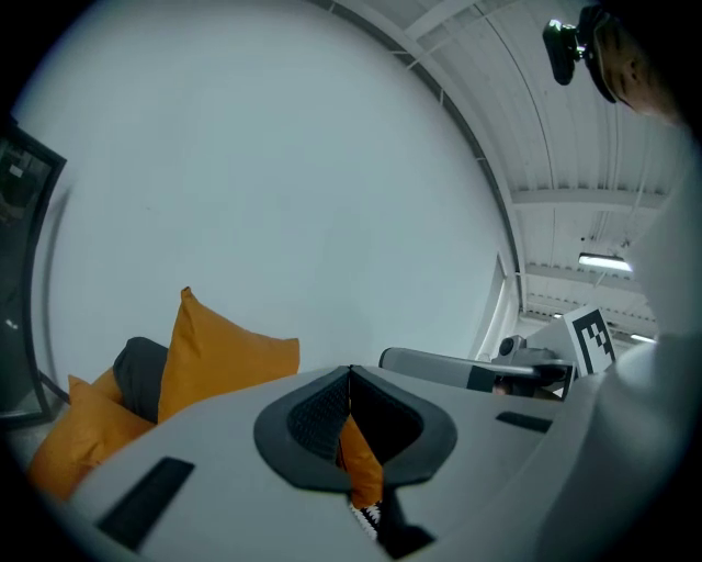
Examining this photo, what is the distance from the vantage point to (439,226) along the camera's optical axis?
0.89 meters

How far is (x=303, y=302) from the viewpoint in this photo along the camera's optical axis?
0.55 m

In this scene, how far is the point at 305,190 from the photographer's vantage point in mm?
502

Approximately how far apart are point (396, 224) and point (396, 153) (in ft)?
1.21

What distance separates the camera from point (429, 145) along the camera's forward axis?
0.79m

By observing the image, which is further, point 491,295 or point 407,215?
point 491,295

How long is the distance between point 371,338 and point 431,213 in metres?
0.75

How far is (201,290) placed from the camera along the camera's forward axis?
38.6cm

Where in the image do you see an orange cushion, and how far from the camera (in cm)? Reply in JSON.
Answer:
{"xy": [225, 352], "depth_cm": 25.9}

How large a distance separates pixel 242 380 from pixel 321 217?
1.693 ft

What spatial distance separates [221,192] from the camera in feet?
1.24

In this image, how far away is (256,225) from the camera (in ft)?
1.46

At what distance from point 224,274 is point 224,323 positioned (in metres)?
0.19

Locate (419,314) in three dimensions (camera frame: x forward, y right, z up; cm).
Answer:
(88.3, 40.1, -18.7)

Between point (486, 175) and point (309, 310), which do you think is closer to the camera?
point (309, 310)

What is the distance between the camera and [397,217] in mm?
714

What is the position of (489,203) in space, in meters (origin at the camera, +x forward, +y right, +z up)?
(1.375, 1.532, 0.848)

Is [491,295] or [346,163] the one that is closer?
[346,163]
